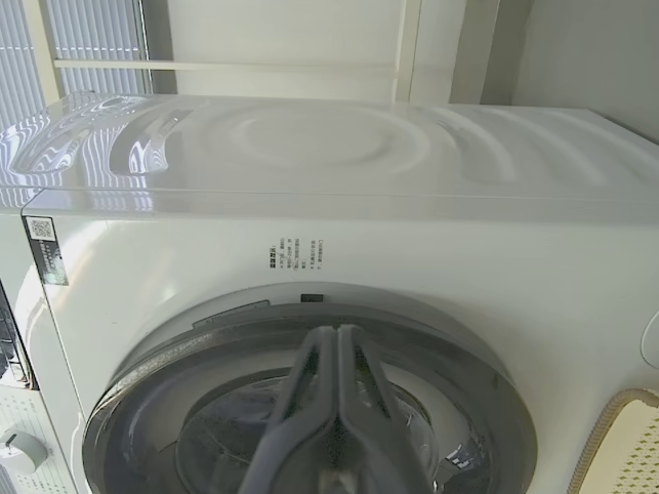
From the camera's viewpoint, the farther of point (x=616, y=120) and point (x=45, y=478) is point (x=616, y=120).
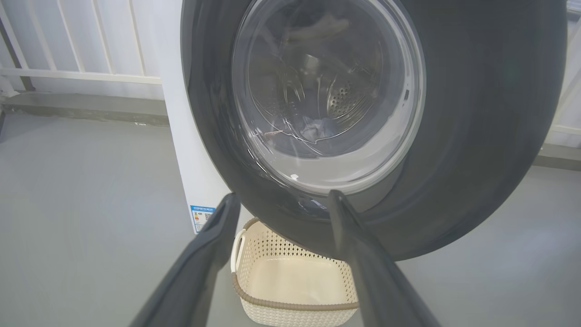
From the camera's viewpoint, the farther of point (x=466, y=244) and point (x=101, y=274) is point (x=466, y=244).
